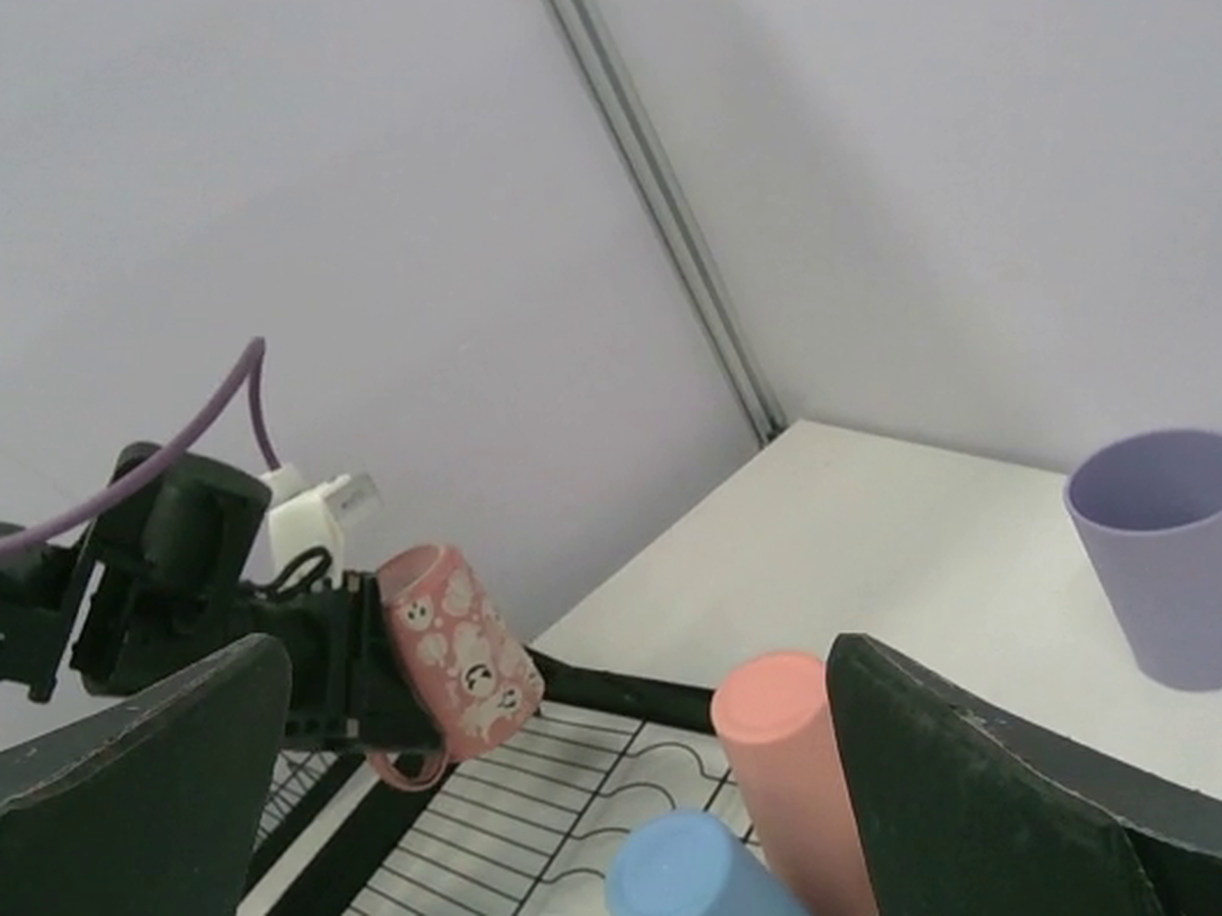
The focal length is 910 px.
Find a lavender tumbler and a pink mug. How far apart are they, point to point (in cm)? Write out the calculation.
Lavender tumbler: pixel (1165, 504), depth: about 50.1 cm
Pink mug: pixel (469, 671), depth: about 53.8 cm
Offset in the image plane: about 40.3 cm
Depth offset = 53.8 - 50.1 = 3.7 cm
Distance = sqrt(offset in the image plane^2 + depth offset^2) = sqrt(40.3^2 + 3.7^2) = 40.5 cm
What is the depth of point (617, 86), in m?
0.815
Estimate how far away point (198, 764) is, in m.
0.112
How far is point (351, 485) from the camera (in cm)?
52.9
